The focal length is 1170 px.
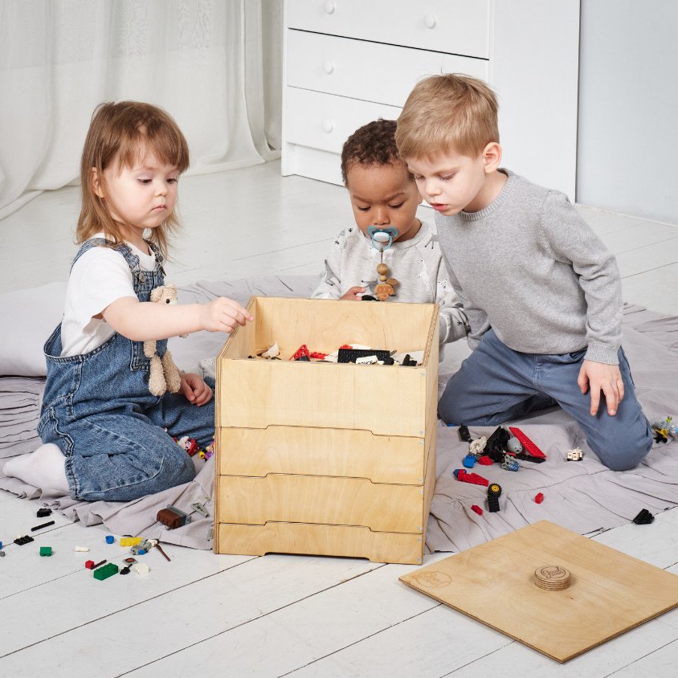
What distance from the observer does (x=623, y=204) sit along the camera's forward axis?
11.5ft

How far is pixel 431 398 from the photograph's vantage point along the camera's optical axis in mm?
1712

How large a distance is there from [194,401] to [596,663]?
934 mm

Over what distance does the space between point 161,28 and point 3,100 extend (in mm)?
625

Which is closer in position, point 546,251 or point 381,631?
point 381,631

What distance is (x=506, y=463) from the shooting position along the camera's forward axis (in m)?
1.96

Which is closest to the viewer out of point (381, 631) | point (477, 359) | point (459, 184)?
point (381, 631)

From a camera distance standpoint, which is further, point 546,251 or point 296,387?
point 546,251

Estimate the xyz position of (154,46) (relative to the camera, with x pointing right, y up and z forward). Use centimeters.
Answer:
(-60, 96, 384)

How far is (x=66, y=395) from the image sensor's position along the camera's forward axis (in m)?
1.93

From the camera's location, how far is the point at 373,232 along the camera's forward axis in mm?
2150

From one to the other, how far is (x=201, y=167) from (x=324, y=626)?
2708 millimetres

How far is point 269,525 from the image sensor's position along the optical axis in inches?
66.0

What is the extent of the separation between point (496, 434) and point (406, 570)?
1.44ft

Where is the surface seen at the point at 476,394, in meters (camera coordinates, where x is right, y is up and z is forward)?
(0.25, -0.10, 2.13)

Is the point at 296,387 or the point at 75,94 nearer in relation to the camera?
the point at 296,387

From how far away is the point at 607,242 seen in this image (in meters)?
3.25

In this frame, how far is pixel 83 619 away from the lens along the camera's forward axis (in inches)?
61.0

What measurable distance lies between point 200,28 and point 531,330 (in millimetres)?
2361

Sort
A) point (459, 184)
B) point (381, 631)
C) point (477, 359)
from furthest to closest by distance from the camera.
point (477, 359)
point (459, 184)
point (381, 631)

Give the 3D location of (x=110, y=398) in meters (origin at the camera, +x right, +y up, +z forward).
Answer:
(-0.38, -0.10, 1.95)

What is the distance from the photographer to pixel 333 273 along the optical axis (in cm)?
230

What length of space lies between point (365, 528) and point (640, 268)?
1.60 m
